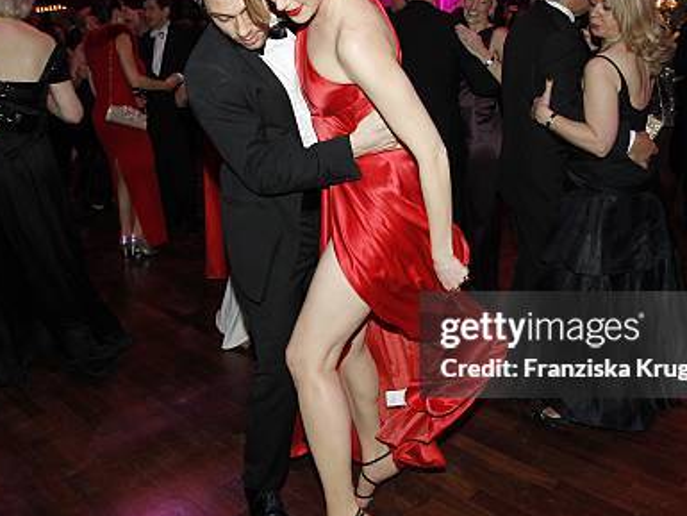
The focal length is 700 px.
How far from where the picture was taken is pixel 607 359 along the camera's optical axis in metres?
2.69

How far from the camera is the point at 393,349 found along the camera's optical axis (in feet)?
6.95

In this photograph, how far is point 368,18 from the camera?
1477 mm

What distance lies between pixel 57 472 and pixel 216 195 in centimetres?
177

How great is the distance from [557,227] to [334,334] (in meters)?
1.26

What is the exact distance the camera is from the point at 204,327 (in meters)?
3.51

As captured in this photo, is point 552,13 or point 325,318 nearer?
point 325,318

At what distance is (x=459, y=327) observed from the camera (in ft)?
6.50

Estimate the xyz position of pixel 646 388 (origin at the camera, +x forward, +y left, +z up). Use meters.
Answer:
(2.66, -1.12, -0.48)

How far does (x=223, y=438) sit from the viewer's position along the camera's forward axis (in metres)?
2.56

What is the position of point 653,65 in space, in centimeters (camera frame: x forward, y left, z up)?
(237, -105, 65)

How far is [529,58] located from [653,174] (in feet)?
2.16

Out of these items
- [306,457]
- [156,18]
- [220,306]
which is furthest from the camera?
[156,18]

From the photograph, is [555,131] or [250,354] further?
[250,354]

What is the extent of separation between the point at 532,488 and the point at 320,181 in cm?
129

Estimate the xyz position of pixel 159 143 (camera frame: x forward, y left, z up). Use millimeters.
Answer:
(5088, 1353, 841)

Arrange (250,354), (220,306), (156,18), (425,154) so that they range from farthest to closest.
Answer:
(156,18) → (220,306) → (250,354) → (425,154)

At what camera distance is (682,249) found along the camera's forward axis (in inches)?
184

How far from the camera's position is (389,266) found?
67.9 inches

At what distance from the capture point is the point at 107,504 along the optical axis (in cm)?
219

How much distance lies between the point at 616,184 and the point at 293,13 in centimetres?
151

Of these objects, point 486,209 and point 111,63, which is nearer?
point 486,209

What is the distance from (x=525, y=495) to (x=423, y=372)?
54 centimetres
